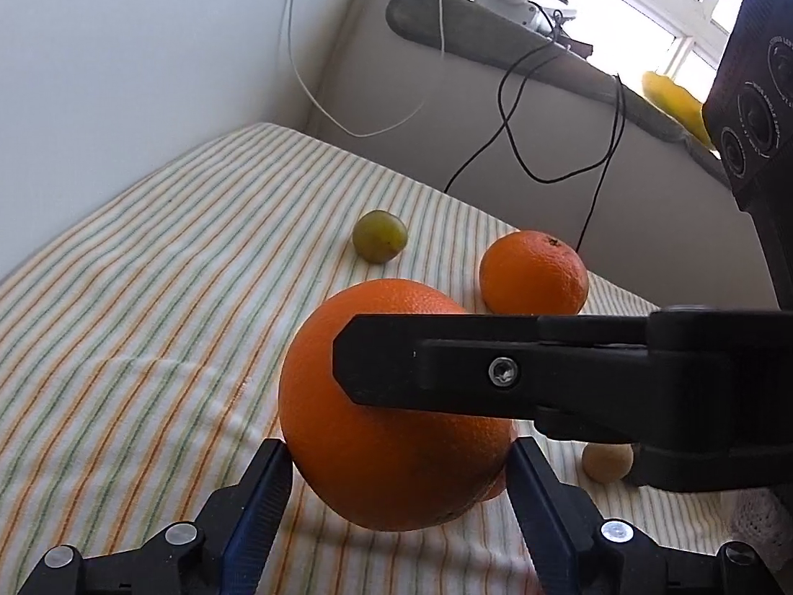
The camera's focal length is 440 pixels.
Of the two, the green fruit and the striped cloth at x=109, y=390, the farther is the green fruit.
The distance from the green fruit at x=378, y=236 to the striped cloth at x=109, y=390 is 17.7 cm.
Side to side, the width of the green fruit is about 3.2 cm.
